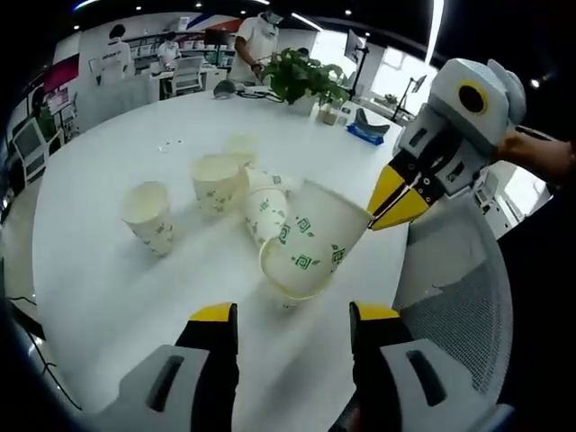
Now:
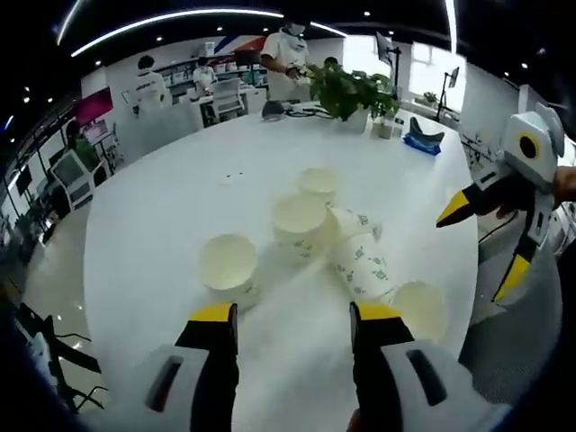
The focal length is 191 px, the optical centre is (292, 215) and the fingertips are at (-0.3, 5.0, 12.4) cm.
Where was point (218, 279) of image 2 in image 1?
[134, 215]
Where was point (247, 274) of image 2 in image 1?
[156, 212]
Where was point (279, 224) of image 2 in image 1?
[196, 177]
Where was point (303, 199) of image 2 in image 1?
[222, 157]
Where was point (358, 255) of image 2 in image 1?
[263, 207]
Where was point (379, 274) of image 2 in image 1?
[282, 226]
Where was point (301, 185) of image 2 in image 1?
[227, 150]
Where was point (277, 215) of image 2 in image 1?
[196, 169]
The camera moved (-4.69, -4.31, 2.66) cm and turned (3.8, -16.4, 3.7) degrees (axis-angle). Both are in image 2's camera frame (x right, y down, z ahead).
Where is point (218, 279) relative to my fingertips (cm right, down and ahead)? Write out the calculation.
Match in image 1: (134, 215)
Lens distortion: too large to triangulate
Estimated depth: about 17.5 cm
Right of the camera: about -7.5 cm
Down from the camera: about 6.5 cm
From the fingertips = (right, down, depth) - fingertips = (-7.5, 6.5, 17.5) - (-0.3, 5.0, 12.4) = (-7.2, 1.5, 5.1) cm
Is that point where the fingertips would close? no
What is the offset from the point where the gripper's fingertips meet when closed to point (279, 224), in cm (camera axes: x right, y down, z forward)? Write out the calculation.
Match in image 1: (196, 177)
Lens distortion: too large to triangulate
Estimated depth: about 23.4 cm
Right of the camera = (x - centre x) * depth / focal length = (279 - 292) * 23.4 / 191 = -1.6 cm
Down from the camera = (y - centre y) * depth / focal length = (224 - 215) * 23.4 / 191 = 1.1 cm
From the fingertips = (right, down, depth) - fingertips = (-1.6, 1.1, 23.4) - (-0.3, 5.0, 12.4) = (-1.3, -3.9, 11.0) cm
Is that point where the fingertips would close? no
